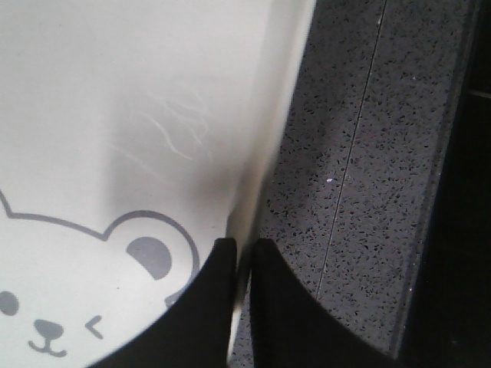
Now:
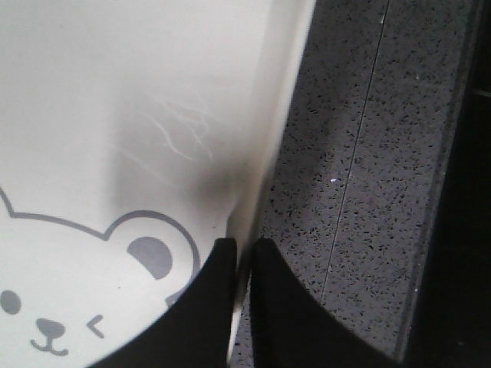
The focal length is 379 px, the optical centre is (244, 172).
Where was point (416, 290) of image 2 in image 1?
[410, 289]
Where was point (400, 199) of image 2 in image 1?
[396, 199]
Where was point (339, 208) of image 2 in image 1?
[335, 208]
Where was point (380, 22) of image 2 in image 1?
[377, 23]
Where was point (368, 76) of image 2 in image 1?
[365, 76]
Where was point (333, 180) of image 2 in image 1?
[329, 180]
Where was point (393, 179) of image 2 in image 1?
[388, 179]
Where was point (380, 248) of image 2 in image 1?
[375, 248]
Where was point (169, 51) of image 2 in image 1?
[164, 54]
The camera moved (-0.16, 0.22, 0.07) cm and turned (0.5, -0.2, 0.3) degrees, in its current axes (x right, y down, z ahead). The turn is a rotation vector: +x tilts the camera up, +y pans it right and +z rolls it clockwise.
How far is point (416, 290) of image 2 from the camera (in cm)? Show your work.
In image 1: (410, 289)
Lens distortion: small
Without the rotation = (410, 289) rotated by (-0.5, 0.2, -0.3) degrees = (413, 292)
Disparity in x = 413 - 416 = -3 px, too small to triangulate
Depth ≈ 25.1 cm
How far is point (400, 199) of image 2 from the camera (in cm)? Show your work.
In image 1: (396, 199)
Lens distortion: small
Without the rotation = (396, 199) rotated by (-0.5, 0.2, -0.3) degrees = (398, 202)
Disparity in y = 202 - 199 = 3 px, too small to triangulate
Depth ≈ 25.6 cm
